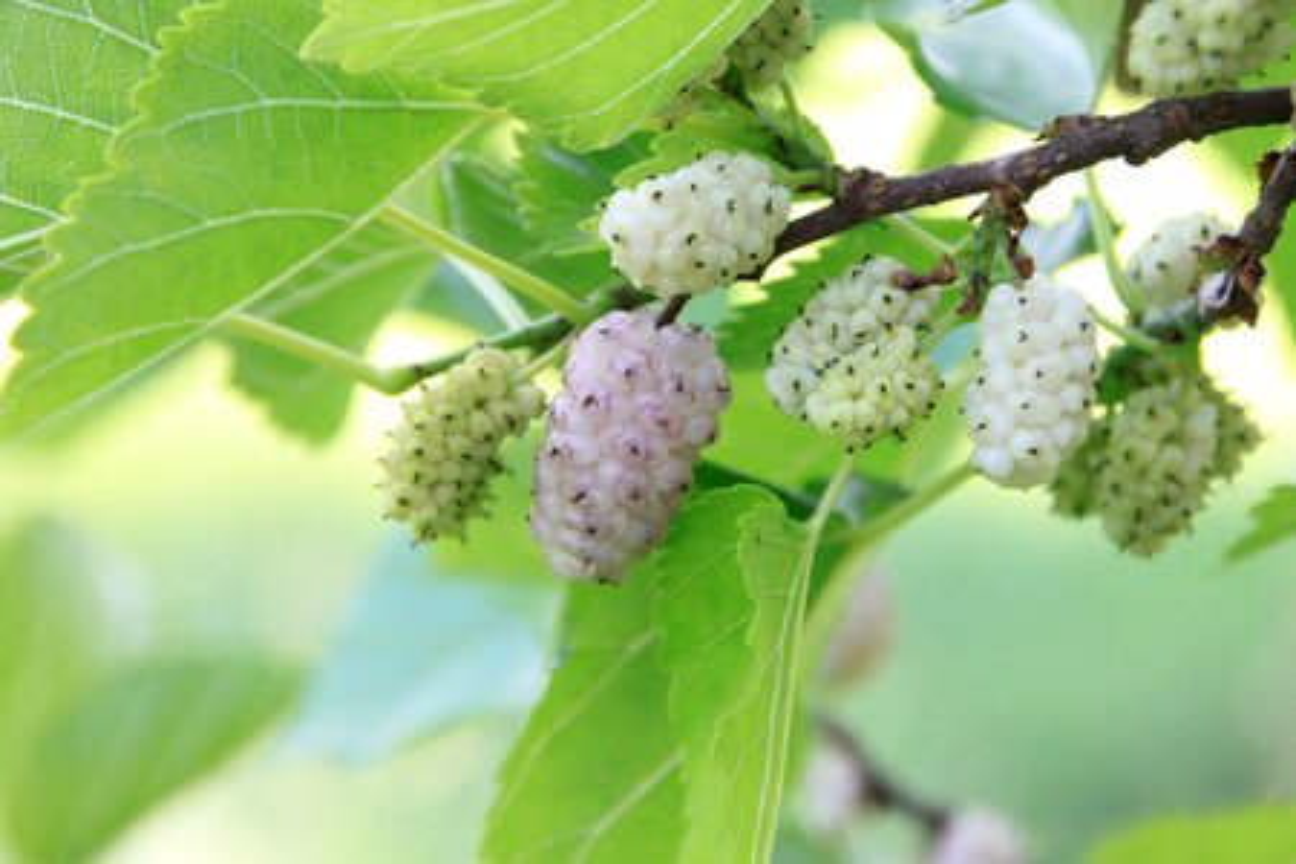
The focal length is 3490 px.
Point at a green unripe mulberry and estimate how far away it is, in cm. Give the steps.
Location: (456, 442)
Edge pixels: (407, 522), (511, 355)
Apparent span = √((511 − 407)² + (522 − 355)²) = 197 px
Actual span ≈ 1.8 cm
Distance from the camera = focal length × actual span / apparent span = 3490 × 1.8 / 197 = 31.9 cm
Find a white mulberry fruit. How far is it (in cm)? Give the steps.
Location: (623, 442)
Edge pixels: (571, 577), (672, 324)
Apparent span = √((672 − 571)² + (577 − 324)²) = 272 px
Actual span ≈ 2.4 cm
Distance from the camera = focal length × actual span / apparent span = 3490 × 2.4 / 272 = 30.8 cm
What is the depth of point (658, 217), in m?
0.294
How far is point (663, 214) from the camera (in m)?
0.294
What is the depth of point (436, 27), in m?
0.281
